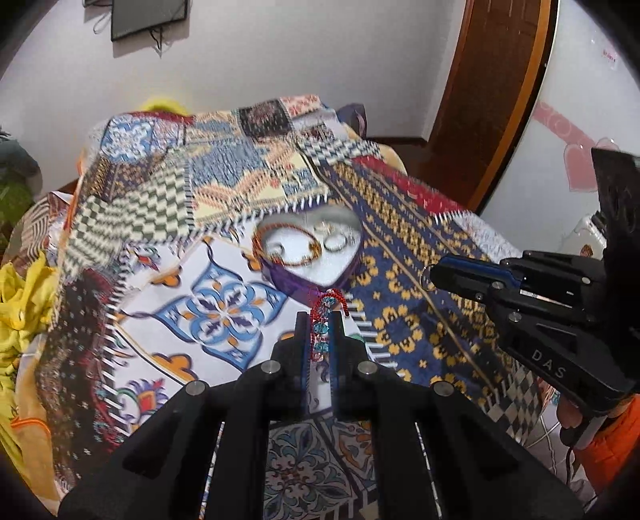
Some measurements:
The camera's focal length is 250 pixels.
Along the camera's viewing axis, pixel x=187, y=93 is 0.952 m out.
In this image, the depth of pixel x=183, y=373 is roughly 0.131 m.
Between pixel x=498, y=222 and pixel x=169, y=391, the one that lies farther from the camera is pixel x=498, y=222.
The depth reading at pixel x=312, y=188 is 0.308 m.
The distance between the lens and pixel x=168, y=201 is 0.270 m.
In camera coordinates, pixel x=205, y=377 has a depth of 0.134 m.
